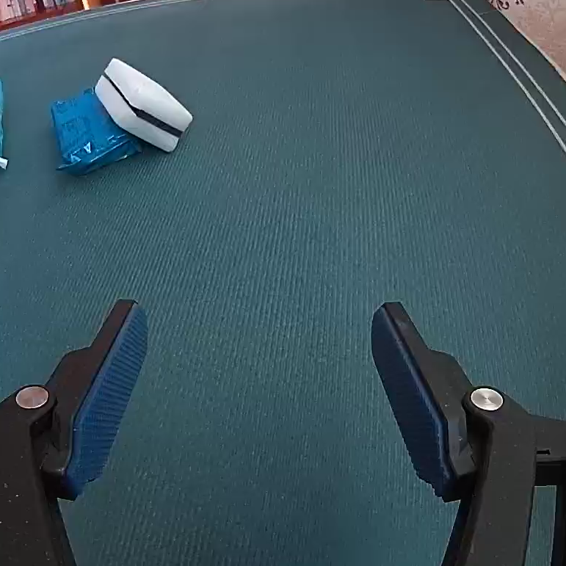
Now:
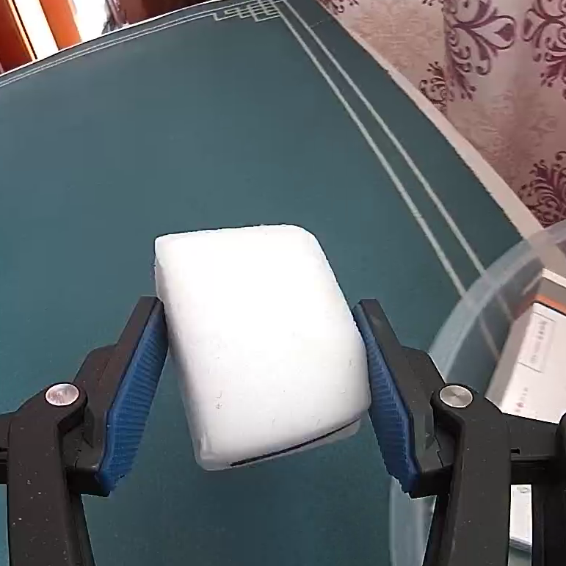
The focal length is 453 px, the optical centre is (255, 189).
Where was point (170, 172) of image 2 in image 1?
[356, 106]
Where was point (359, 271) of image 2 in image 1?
[546, 226]
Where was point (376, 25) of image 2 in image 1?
[536, 28]
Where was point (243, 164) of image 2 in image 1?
[430, 113]
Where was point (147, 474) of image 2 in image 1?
[332, 390]
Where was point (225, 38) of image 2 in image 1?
[396, 6]
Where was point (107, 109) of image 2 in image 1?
[279, 42]
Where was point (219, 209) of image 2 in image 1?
[411, 147]
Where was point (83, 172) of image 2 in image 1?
[257, 91]
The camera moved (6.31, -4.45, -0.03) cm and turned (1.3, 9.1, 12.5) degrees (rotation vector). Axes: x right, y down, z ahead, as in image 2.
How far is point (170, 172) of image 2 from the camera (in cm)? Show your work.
Same point in image 1: (356, 106)
Lens distortion: small
Without the rotation = (356, 106) rotated by (-1.3, -9.1, -12.5) degrees = (264, 106)
Disparity in x = 264 - 170 = 94 px
Pixels from centre = 264 - 255 = 9 px
Depth = (focal length * move right - pixels from centre * move ahead) / disparity = (453 * 6.31 - 9 * (-0.03)) / 94 = (2858.43 - (-0.27)) / 94 = 2858.7 / 94 = 30.4 cm
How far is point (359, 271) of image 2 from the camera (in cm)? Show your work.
Same point in image 1: (546, 226)
Lens distortion: too large to triangulate
Depth ≈ 21.0 cm
